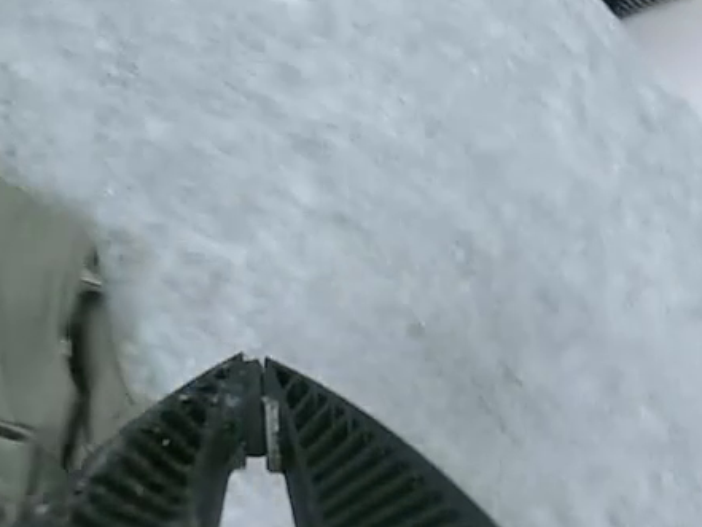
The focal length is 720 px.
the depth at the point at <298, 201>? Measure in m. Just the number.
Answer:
0.27
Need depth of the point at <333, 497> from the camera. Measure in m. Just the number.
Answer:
0.10
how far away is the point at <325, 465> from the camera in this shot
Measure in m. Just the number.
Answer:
0.10
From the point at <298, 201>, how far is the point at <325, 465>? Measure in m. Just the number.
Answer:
0.17
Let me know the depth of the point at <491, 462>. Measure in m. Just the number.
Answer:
0.30
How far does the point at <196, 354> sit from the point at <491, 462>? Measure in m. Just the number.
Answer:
0.13
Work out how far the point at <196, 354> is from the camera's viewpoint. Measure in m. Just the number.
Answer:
0.25
